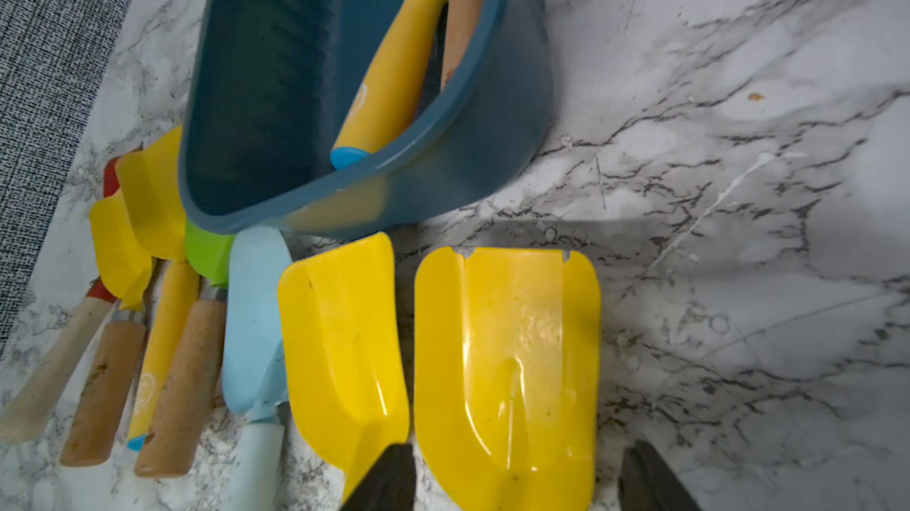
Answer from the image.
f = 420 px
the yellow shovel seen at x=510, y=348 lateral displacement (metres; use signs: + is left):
0.003
